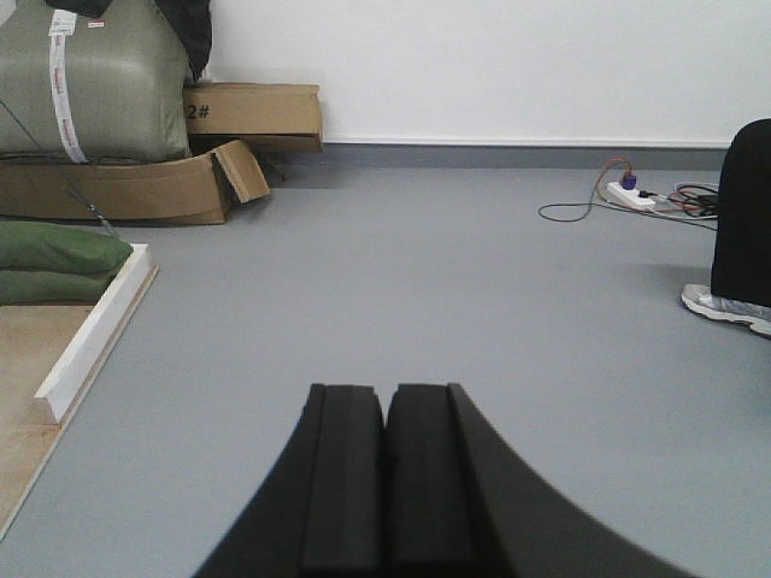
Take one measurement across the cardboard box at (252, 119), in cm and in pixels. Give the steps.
True size ≈ 24.5 cm
Endpoints: (252, 84), (252, 147)
Apparent size = 147 - 84 = 63 px
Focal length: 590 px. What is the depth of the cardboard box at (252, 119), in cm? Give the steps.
Distance = focal length * true size / apparent size = 590 * 24.5 / 63 = 229.4 cm
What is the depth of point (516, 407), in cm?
138.5
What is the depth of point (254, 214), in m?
2.205
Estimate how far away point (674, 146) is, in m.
2.572
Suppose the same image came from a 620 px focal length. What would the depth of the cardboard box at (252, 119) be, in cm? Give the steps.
Distance = focal length * true size / apparent size = 620 * 24.5 / 63 = 241.1 cm
